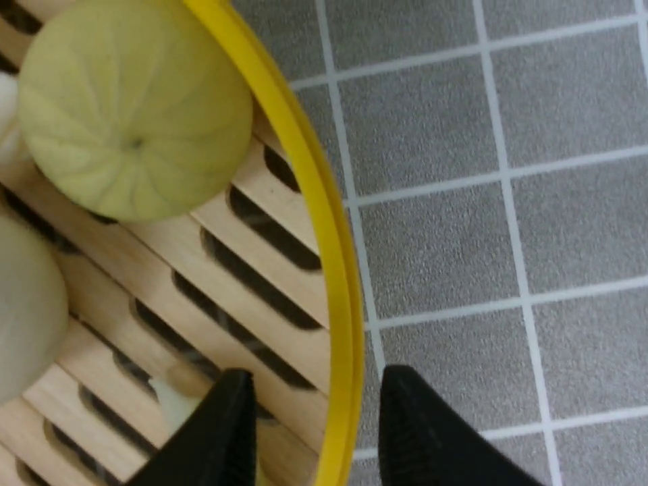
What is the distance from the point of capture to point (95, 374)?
16.1 cm

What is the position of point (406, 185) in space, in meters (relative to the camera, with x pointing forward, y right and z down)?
(0.185, 0.025, -0.017)

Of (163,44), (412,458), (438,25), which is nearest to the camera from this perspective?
(412,458)

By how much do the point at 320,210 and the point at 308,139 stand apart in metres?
0.015

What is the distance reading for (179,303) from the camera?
0.526 ft

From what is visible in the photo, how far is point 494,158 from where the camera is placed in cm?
18.5

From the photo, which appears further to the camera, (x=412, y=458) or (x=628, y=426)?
(x=628, y=426)

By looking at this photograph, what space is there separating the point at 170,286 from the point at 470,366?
0.094m

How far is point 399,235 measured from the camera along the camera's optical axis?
18.6 cm

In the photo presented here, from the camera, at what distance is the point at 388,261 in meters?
0.187

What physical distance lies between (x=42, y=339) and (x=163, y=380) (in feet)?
0.110

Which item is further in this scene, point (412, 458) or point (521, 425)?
point (521, 425)

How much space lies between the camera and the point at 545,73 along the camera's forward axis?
184 millimetres

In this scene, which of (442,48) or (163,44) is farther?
(442,48)

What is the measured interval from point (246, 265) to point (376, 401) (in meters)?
0.063

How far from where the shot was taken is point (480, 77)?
18.4 centimetres

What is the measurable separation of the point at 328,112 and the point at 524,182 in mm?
62

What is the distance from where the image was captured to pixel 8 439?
6.37 inches

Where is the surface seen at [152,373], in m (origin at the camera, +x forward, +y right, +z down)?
(0.161, -0.046, 0.035)

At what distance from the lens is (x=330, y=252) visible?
0.437 ft

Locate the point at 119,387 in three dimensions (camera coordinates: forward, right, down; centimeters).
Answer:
(16.1, -5.5, 3.9)

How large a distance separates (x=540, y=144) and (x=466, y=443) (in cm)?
12.2

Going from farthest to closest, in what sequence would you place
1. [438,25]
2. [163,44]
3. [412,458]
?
1. [438,25]
2. [163,44]
3. [412,458]
